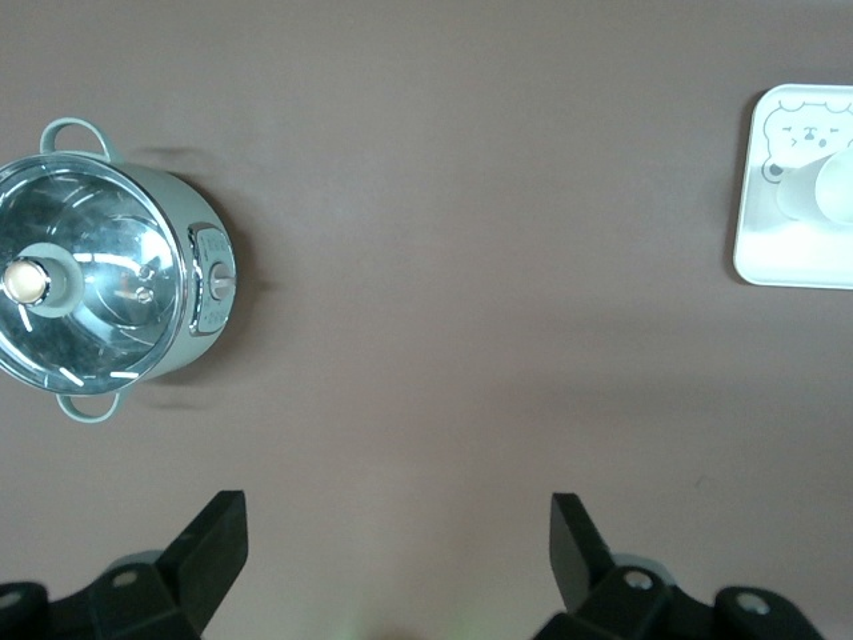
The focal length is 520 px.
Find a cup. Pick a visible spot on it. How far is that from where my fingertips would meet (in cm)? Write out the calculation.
Where the fingertips would meet: pixel (398, 521), depth ≈ 16.4 cm
Cup: pixel (816, 192), depth ≈ 50.6 cm
Ahead = object depth − fingertip depth = 50.6 − 16.4 = 34.2 cm
Right of the fingertips ≈ 39.1 cm
Down from the fingertips ≈ -19.4 cm
Straight-line distance = √(ahead² + right² + down²) = √(34.2² + 39.1² + (-19.4)²) = 55.5 cm
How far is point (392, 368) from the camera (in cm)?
64.1
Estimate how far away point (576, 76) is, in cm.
58.2
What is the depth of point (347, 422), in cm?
65.4
